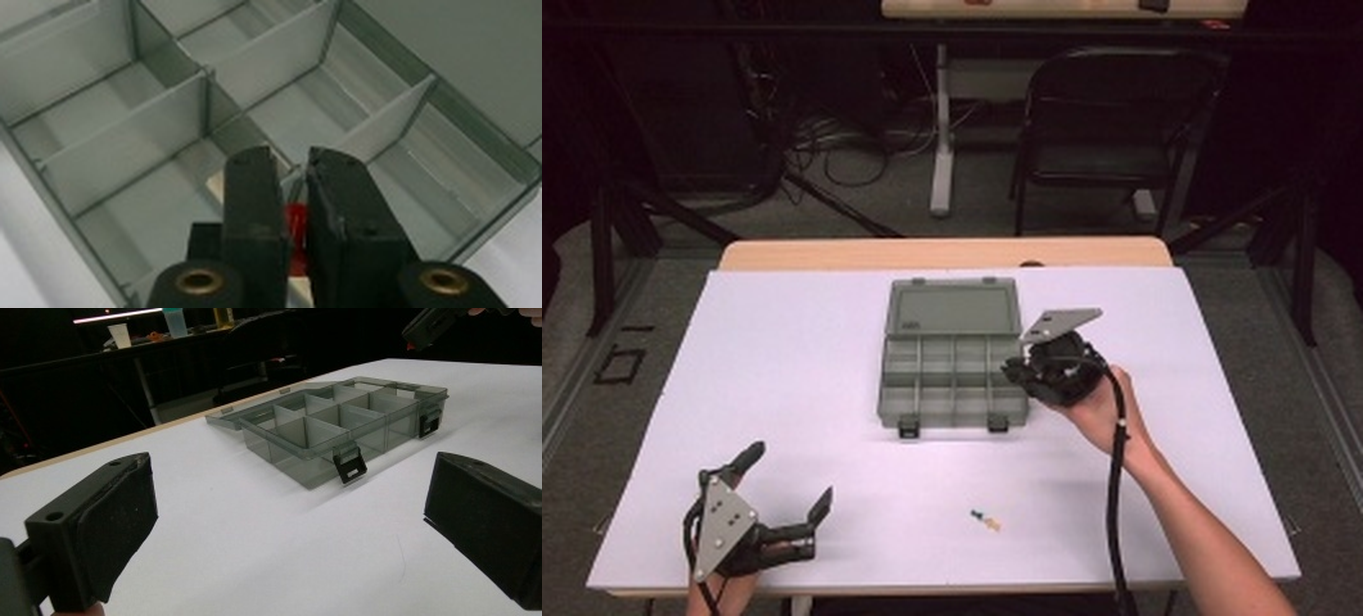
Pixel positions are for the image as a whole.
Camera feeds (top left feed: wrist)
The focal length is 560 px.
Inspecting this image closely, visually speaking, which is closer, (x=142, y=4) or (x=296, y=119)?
(x=142, y=4)

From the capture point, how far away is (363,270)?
0.222 ft

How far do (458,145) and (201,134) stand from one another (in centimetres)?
9.9

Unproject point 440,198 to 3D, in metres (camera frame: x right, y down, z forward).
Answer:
(0.065, 0.017, 0.218)

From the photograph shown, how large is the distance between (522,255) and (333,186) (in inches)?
6.42

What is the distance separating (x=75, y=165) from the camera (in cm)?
17.4

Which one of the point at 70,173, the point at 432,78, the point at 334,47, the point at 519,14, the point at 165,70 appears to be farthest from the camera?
the point at 519,14

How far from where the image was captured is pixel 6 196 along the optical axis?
0.199 metres

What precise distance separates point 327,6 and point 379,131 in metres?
0.052

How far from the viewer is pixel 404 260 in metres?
0.067

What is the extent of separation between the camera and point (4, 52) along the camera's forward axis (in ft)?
0.606

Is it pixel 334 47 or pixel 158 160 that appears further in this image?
pixel 334 47

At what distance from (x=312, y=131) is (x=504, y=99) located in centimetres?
8.6

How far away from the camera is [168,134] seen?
0.199 m

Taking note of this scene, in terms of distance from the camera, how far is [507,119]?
0.782 ft

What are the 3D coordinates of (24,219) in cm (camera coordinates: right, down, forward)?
(-8.9, 2.4, 19.6)

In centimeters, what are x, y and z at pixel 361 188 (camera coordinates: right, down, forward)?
(1.2, 0.5, 7.7)

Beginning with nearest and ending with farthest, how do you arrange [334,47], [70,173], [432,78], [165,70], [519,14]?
1. [70,173]
2. [432,78]
3. [165,70]
4. [334,47]
5. [519,14]

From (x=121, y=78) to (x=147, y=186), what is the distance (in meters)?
0.052

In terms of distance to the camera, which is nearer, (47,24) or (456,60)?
(47,24)

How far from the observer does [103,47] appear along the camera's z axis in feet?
0.710

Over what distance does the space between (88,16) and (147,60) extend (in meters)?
0.033

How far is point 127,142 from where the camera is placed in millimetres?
185
